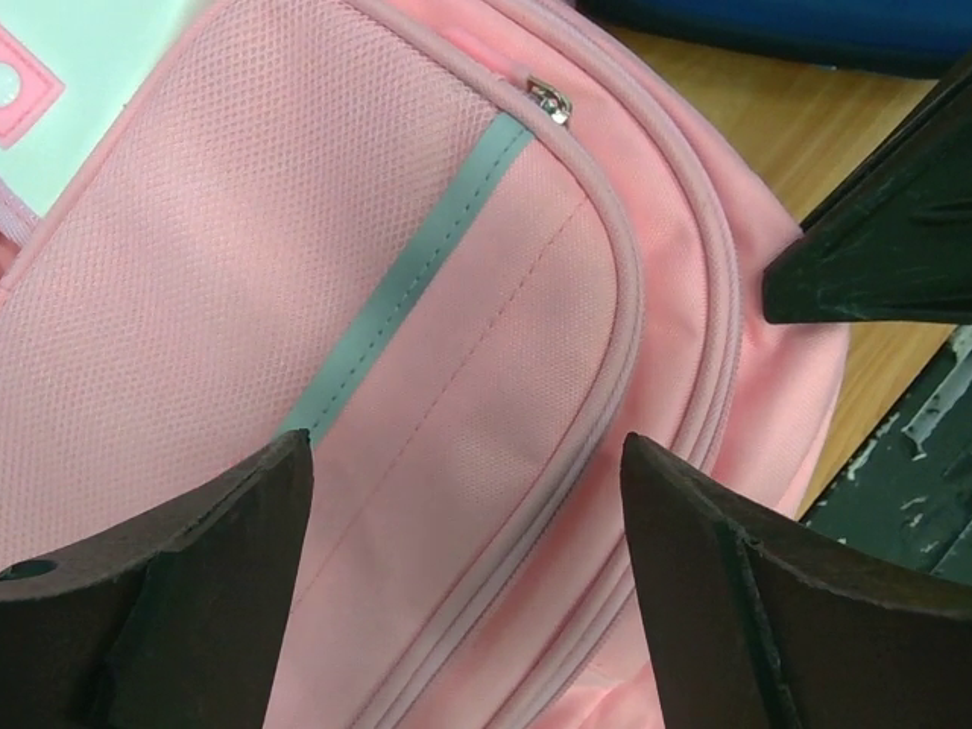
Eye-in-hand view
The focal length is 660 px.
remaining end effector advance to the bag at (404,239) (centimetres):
4.4
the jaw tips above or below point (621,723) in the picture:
above
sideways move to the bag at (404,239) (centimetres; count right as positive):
-1.5
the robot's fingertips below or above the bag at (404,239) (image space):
below
